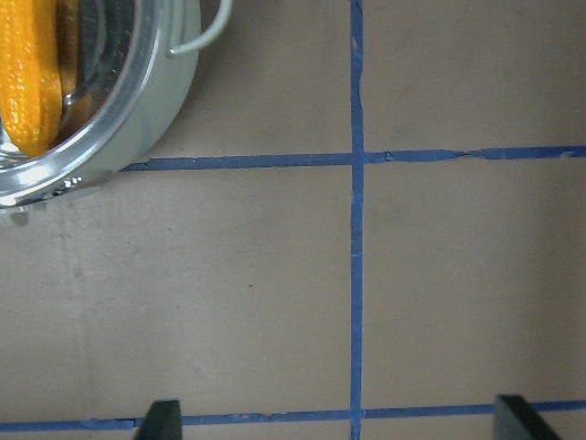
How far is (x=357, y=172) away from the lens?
439 millimetres

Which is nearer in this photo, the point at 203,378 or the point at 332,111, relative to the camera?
the point at 332,111

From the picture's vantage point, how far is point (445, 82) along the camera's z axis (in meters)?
0.424

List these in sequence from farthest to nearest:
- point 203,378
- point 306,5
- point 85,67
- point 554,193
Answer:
1. point 203,378
2. point 554,193
3. point 306,5
4. point 85,67

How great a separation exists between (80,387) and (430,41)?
427 millimetres

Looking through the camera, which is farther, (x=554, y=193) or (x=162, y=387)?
(x=162, y=387)

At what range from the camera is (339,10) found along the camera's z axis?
0.412 meters

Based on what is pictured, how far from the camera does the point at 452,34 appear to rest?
0.417m

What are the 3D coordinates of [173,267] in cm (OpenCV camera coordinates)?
(-10.3, 4.1, 45.3)

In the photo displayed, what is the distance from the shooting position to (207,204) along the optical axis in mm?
442

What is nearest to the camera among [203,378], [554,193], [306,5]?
[306,5]

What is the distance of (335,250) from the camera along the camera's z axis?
0.452 metres

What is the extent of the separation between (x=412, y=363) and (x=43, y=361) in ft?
1.090

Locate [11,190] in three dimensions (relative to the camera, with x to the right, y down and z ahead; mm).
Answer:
(-165, -17, 309)

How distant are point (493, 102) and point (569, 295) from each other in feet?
0.614

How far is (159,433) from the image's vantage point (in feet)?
0.411

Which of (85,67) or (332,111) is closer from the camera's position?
(85,67)

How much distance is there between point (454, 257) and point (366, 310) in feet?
0.295

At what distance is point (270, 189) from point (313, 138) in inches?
2.19

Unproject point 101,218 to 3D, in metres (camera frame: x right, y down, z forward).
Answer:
(-0.162, -0.001, 0.444)

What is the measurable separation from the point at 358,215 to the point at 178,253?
15.8cm

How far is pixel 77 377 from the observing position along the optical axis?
0.473 m

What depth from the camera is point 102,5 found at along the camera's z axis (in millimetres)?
375
